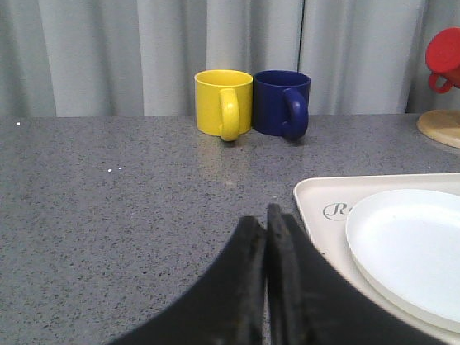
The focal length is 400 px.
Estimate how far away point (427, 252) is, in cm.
39.0
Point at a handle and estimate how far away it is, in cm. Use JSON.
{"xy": [230, 126], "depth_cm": 57.0}
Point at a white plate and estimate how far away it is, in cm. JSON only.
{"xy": [444, 255], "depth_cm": 38.8}
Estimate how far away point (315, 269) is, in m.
0.09
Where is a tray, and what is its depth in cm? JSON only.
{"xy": [325, 200], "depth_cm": 46.7}
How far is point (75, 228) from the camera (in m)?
0.41
